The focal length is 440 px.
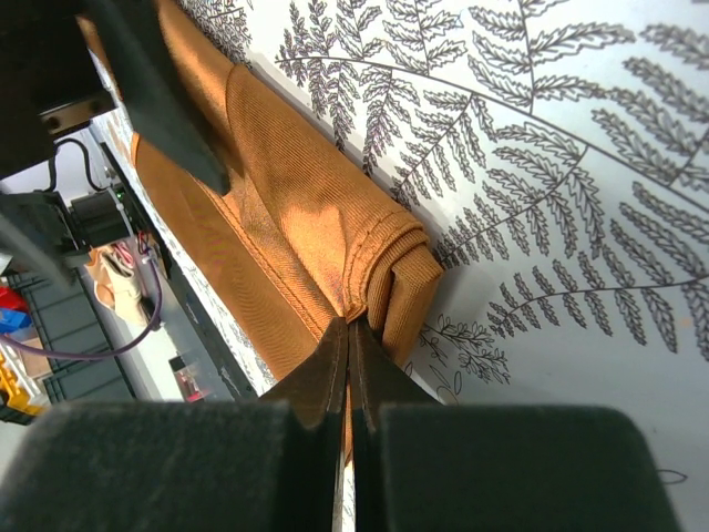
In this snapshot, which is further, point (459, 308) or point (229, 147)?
point (229, 147)

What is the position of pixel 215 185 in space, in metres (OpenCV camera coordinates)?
(-0.058, -0.035, 0.181)

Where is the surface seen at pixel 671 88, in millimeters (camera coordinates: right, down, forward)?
(42, -24, 57)

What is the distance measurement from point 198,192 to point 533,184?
0.205 meters

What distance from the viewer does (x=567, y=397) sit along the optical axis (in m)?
0.093

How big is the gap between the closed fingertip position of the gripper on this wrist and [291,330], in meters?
0.061

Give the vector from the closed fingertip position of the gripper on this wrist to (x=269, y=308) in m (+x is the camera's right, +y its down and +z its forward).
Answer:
(-0.040, -0.001, 0.064)

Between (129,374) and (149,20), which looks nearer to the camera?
(149,20)

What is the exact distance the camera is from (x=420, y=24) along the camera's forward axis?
8.6 centimetres

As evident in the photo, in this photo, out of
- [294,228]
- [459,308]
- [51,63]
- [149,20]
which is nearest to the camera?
[459,308]

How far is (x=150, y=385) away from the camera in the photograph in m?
2.306

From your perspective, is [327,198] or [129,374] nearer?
[327,198]

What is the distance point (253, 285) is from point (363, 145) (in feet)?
0.411

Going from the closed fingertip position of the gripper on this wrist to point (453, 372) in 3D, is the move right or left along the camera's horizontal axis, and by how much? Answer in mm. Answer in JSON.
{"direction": "right", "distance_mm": 29}

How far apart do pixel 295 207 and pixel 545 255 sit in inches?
3.07

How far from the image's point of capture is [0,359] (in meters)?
2.265

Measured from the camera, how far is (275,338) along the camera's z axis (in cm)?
21.4

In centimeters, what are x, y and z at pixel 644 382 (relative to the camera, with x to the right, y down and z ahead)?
(5.2, 2.0, 7.7)

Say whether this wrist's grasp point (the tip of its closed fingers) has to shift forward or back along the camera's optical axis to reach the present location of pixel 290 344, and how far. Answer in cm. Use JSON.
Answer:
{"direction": "forward", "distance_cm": 5.6}

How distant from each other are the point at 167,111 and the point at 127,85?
0.026m

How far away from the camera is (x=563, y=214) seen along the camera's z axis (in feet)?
0.253

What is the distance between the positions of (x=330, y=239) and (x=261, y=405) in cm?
9.2

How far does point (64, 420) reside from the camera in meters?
0.034

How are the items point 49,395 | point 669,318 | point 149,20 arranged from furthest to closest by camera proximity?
point 49,395 > point 149,20 > point 669,318

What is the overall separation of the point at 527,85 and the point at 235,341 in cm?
32.6

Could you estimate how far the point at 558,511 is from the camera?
0.029m

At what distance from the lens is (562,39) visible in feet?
0.215
